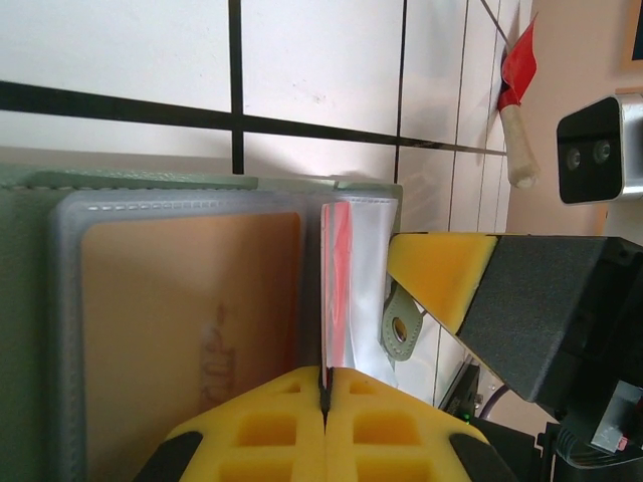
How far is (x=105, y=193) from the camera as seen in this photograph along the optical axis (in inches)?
2.56

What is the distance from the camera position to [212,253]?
0.09 meters

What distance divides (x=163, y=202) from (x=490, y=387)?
0.51 metres

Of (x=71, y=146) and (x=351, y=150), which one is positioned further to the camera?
(x=351, y=150)

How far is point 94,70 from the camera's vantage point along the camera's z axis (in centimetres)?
6.5

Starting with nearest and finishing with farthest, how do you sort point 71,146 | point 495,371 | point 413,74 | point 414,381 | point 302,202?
point 71,146 → point 302,202 → point 495,371 → point 413,74 → point 414,381

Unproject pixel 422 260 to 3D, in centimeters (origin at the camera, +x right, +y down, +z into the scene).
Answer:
(3.8, 0.6, 14.6)

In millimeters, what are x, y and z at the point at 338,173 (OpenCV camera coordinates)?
(6, -24, 135)

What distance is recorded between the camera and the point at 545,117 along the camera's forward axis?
520 mm

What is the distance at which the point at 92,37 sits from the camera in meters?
0.06

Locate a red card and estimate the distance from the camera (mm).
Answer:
[335, 266], 109 mm

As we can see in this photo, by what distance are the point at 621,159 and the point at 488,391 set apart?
403mm

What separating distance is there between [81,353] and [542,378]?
0.434ft

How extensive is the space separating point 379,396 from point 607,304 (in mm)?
104

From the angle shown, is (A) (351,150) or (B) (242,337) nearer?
(B) (242,337)

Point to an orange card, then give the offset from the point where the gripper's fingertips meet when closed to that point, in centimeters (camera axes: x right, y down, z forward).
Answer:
(182, 310), offset (-2.9, -2.1, -1.4)

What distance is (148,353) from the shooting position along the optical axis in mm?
75

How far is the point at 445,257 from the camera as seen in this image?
0.14 m

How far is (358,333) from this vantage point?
14.1cm
